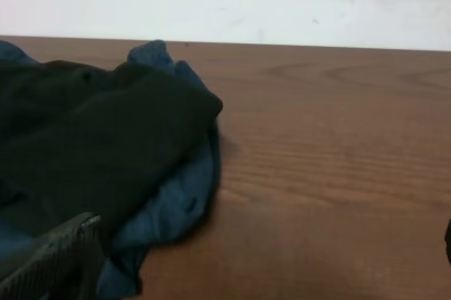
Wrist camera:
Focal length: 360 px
Question: Is the blue garment at (181,202) positioned less than 8 centimetres from the arm's fingertips? Yes or no?
Answer: no

Question: Is the black garment at (65,136) positioned less than 30 centimetres from the arm's fingertips? Yes or no?
Answer: yes

